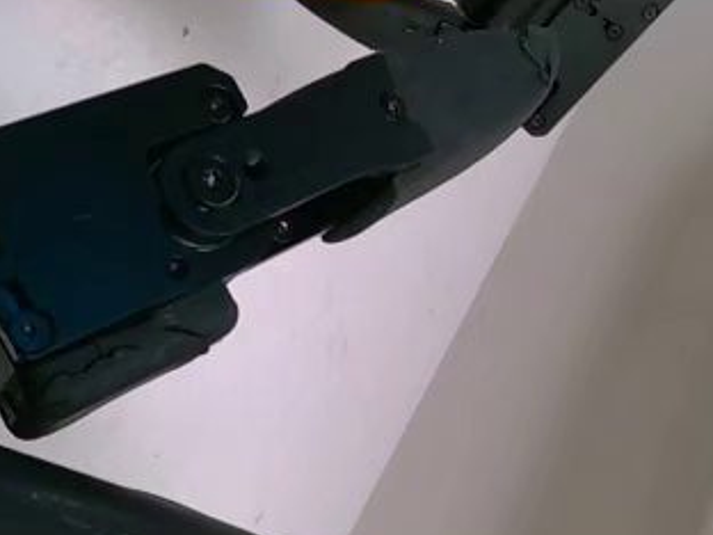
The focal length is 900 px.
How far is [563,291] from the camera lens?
0.994 m

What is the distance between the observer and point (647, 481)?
0.932 m

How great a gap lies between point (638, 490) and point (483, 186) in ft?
1.275

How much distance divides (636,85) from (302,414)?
2.413 feet

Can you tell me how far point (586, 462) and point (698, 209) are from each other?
0.335 meters

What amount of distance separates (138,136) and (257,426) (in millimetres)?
418

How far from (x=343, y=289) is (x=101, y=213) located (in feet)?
1.510

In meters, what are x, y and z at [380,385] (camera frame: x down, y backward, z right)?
(0.091, -0.693, 0.018)

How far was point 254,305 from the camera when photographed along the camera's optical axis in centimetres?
44.1

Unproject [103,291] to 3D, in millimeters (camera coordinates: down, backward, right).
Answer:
(2, -86, -25)

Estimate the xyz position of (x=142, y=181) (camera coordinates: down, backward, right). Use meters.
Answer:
(-0.009, -0.091, -0.022)

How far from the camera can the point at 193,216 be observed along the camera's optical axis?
91mm

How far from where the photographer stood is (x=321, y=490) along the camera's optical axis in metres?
0.652

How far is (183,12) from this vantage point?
1.015 ft

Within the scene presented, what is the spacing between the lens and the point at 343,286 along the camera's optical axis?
1.789 ft

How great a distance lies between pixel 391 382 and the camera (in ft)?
2.354

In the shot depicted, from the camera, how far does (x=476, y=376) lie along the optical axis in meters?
0.900
